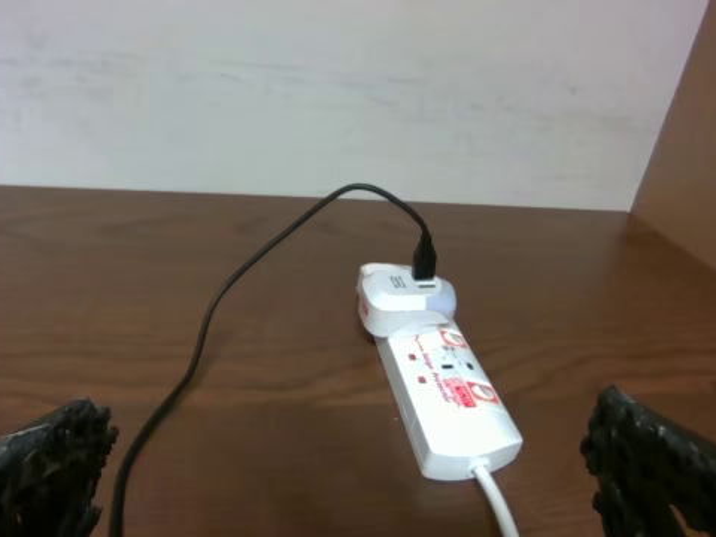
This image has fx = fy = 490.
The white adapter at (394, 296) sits thirty-five centimetres from the camera.
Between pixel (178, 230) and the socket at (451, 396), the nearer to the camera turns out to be the socket at (451, 396).
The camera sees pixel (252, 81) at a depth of fifty-four centimetres.
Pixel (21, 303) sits thirty-seven centimetres from the camera.
